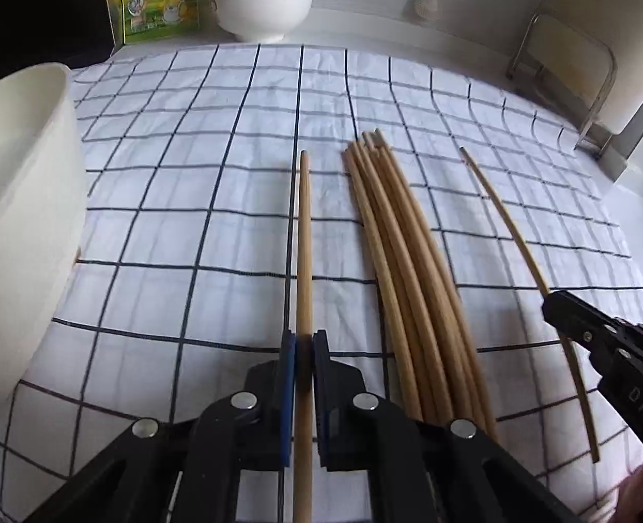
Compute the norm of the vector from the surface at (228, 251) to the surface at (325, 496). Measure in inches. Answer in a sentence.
The surface at (228, 251) and the surface at (325, 496) are 5.0 inches apart.
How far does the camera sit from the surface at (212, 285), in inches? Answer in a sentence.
The surface at (212, 285) appears at a camera distance of 5.8 inches.
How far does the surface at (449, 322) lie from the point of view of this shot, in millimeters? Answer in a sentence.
From the lens, the surface at (449, 322) is about 143 millimeters away.
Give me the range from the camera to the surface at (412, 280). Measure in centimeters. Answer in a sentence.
From where the picture was taken, the surface at (412, 280) is about 15.5 centimeters away.
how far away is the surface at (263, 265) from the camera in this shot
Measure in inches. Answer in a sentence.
From where the picture was taken, the surface at (263, 265) is about 6.2 inches away.
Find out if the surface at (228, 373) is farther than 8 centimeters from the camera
Yes.
